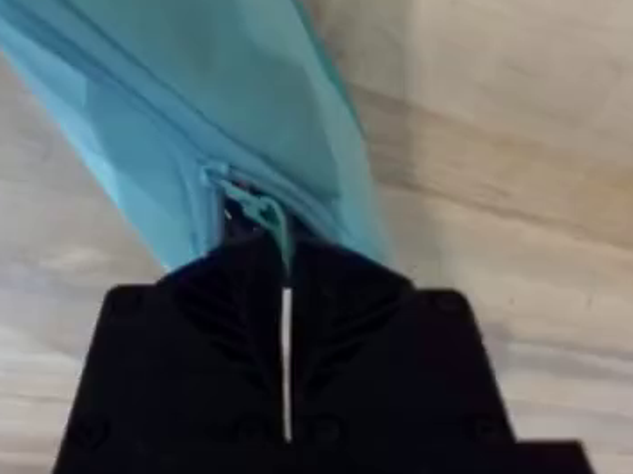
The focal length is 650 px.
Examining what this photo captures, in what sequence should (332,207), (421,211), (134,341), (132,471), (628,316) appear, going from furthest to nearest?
(628,316) > (421,211) > (332,207) > (134,341) > (132,471)

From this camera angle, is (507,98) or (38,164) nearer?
(38,164)

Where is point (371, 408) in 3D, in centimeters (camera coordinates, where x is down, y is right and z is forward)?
(3.5, 1.1, 13.6)

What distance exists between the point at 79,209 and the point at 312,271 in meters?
0.154

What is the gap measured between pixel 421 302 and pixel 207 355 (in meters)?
0.055

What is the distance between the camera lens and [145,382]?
0.140 m

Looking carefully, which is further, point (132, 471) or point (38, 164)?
point (38, 164)

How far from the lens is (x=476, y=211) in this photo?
335 mm

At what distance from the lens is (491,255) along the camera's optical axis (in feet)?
1.187

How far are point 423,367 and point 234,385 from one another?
0.042m

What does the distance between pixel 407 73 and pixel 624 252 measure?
0.622 feet

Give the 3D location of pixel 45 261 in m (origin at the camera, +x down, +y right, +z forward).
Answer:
(0.012, -0.130, 0.307)

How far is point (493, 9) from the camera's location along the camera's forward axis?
0.258 metres

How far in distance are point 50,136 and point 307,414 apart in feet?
0.601

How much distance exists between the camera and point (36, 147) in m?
0.263

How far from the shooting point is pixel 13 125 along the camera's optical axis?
255mm

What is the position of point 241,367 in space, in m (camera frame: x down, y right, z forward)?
(0.029, -0.017, 0.144)

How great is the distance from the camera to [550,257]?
0.371 meters

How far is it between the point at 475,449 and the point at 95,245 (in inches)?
9.10

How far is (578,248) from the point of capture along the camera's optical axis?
0.370m

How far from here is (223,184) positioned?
0.193m

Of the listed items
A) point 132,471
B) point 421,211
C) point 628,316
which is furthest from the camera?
point 628,316
